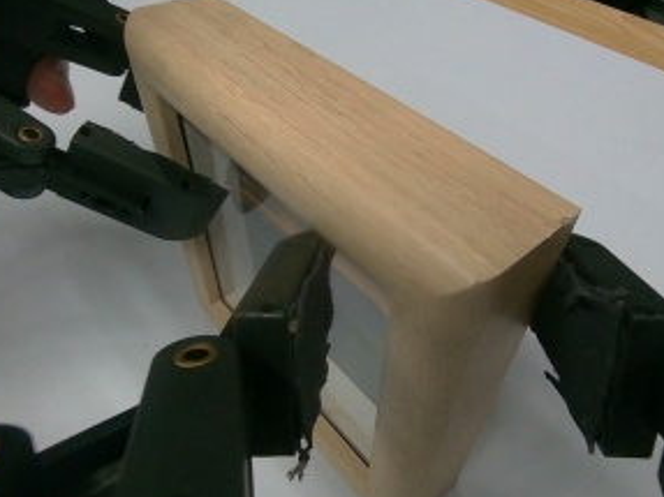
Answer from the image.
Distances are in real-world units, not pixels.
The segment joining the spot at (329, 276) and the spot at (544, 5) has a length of 41.7 cm.
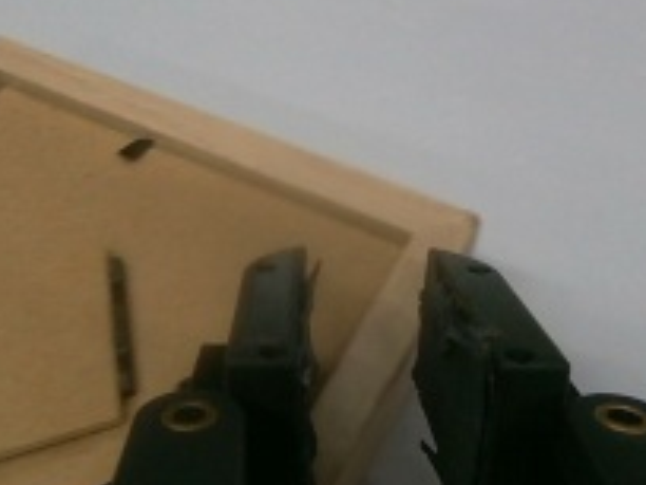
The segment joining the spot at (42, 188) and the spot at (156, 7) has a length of 8.6 cm.
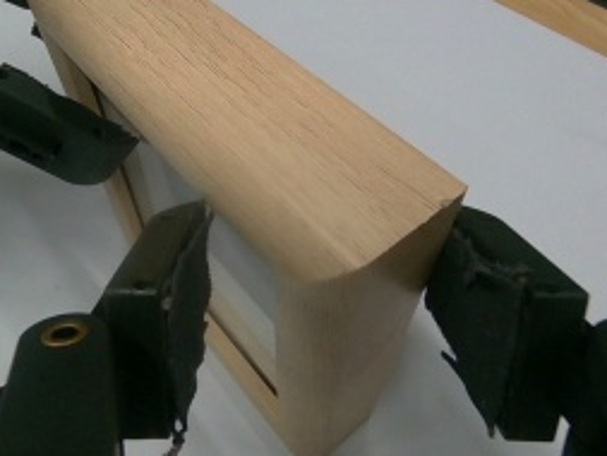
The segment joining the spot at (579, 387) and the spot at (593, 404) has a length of 0.3 cm.
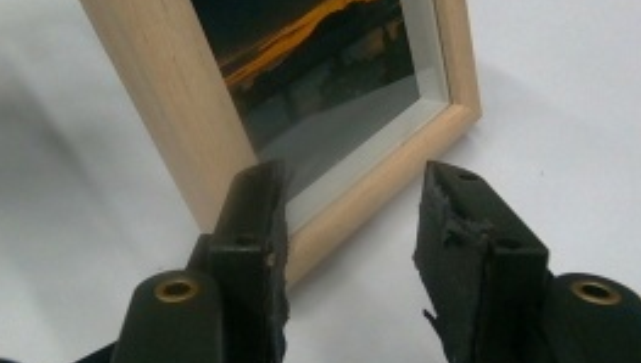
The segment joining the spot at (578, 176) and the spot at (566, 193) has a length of 1.2 cm.
